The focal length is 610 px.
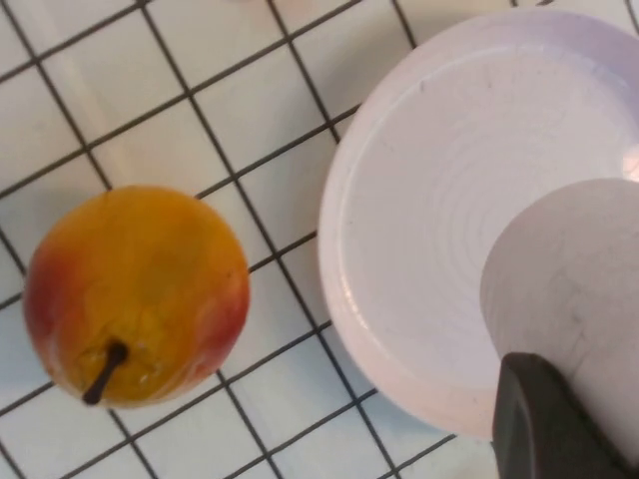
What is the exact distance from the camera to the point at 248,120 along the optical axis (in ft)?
0.895

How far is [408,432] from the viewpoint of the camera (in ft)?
0.983

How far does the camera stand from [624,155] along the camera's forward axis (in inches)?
11.48

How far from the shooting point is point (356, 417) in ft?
0.967

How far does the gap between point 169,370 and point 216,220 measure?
0.207 ft

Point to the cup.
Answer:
[579, 289]

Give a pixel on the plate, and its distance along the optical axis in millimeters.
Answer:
(439,200), 285 millimeters

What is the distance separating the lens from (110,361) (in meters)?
0.184

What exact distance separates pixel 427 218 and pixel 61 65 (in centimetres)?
17.5

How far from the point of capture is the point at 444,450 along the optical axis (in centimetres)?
30.2

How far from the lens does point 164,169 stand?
270 mm

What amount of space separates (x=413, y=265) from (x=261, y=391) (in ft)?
0.306

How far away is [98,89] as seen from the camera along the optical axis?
263 millimetres

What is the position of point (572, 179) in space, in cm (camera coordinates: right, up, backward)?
(12.0, 3.2, -29.3)

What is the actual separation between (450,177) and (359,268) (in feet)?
0.199

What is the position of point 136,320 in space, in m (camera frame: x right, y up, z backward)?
(-0.058, -0.023, -0.191)

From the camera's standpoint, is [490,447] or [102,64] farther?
[490,447]
